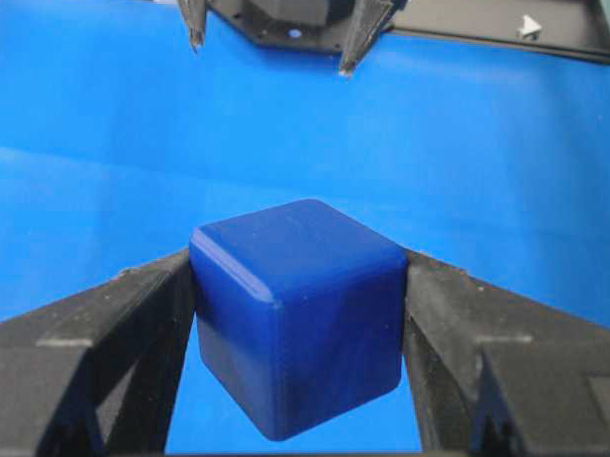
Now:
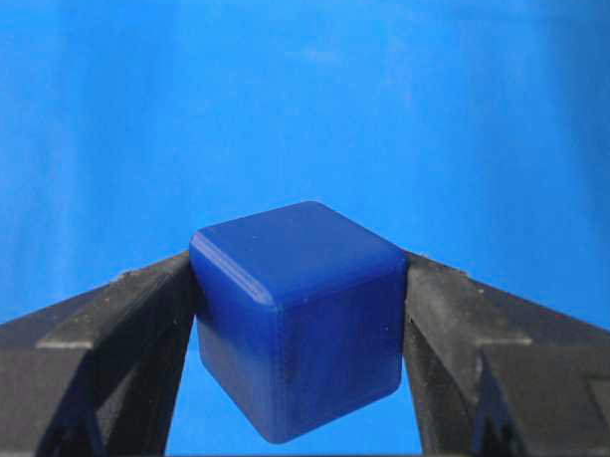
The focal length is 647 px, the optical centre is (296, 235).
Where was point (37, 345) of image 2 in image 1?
on the gripper
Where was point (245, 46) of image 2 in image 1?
hidden
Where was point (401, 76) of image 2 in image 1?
hidden
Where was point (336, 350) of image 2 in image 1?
moved
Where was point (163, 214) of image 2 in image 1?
hidden
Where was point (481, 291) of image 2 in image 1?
on the gripper
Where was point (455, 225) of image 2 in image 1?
hidden
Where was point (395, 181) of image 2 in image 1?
hidden
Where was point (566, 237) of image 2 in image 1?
hidden
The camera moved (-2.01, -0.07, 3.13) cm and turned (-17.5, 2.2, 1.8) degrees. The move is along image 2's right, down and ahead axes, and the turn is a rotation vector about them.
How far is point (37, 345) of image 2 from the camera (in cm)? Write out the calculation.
Same point in image 1: it moves with the camera, so can't triangulate
Depth by eye ~ 8.9 cm
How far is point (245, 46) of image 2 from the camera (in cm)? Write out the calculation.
Same point in image 1: hidden, so can't triangulate
Depth by eye ~ 45.6 cm
